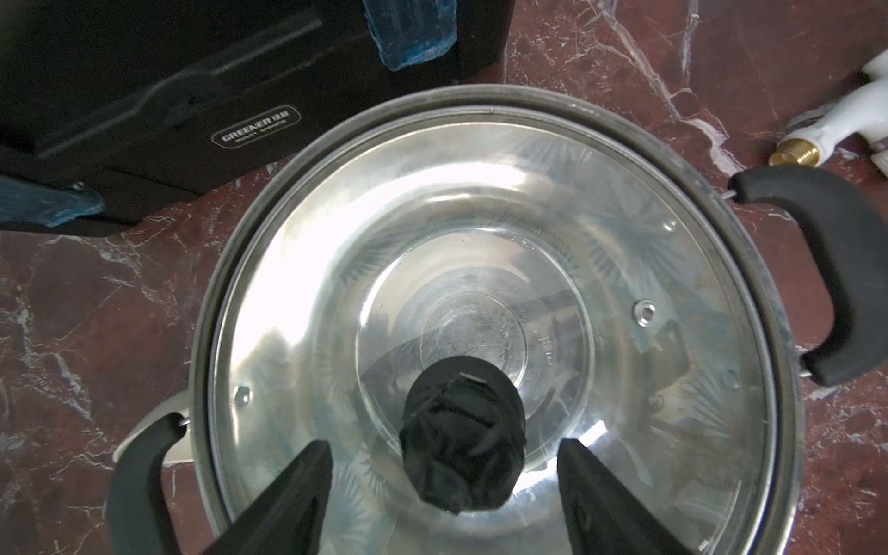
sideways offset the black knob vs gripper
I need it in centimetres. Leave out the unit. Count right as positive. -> +0.2
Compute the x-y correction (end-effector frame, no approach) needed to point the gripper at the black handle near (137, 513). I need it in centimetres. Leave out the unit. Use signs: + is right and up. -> -14.0, -6.6
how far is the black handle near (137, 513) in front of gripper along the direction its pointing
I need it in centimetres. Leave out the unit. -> 1.8
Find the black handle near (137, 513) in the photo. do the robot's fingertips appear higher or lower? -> higher
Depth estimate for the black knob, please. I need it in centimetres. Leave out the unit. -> 9.1
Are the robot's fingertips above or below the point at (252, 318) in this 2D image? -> below
